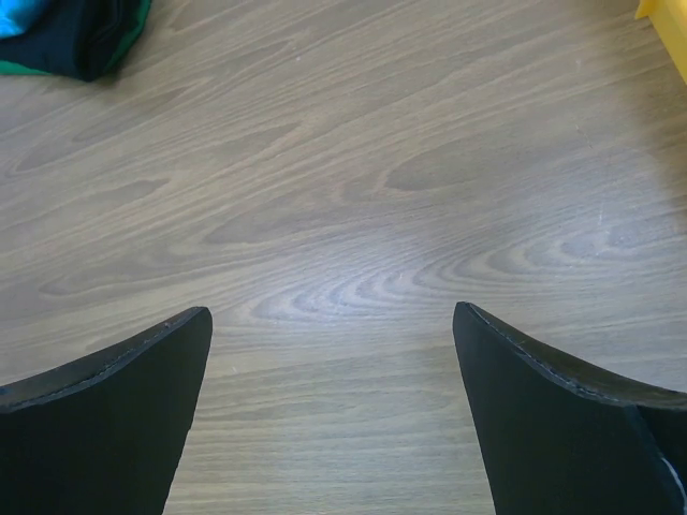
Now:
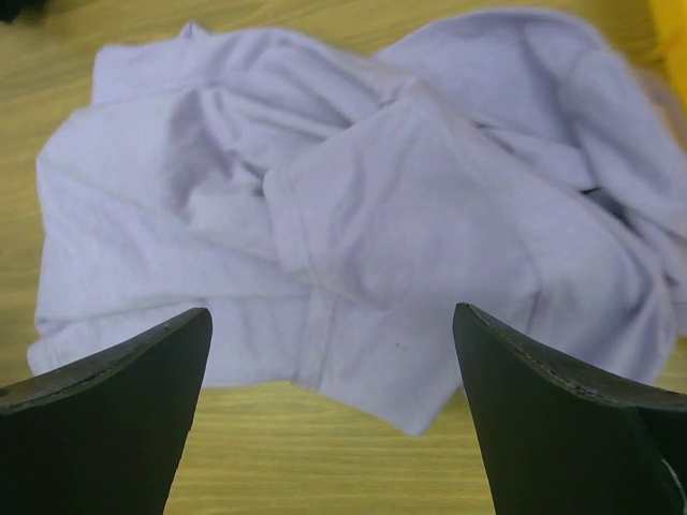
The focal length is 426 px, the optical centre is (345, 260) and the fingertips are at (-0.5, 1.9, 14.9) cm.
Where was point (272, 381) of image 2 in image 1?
[295, 381]
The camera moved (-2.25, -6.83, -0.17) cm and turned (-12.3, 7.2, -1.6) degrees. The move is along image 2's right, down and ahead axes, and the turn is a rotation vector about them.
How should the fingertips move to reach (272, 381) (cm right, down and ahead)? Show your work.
In image 1: (295, 381)
Lens distortion: small
Corrected for the turn = (295, 381) rotated by (12.3, -7.2, 1.6) degrees = (240, 286)
Parallax in y = 286 - 381 = -95 px
Pixels from centre = 286 - 260 = 26 px
Depth = (focal length · move down - pixels from centre · move ahead) / parallax = (426 · (-6.83) - 26 · (-0.17)) / (-95) = (-2909.58 - (-4.42)) / (-95) = -2905.16 / (-95) = 30.6 cm
Right of the camera = (x - centre x) · depth / focal length = (272 - 345) · 30.6 / 426 = -5.2 cm
Down from the camera = (y - centre y) · depth / focal length = (381 - 260) · 30.6 / 426 = 8.7 cm
Offset = (right, down, depth) - fingertips = (-5.2, 8.7, 30.6) - (-0.5, 1.9, 14.9) = (-4.7, 6.8, 15.7) cm
Between the fingers? no
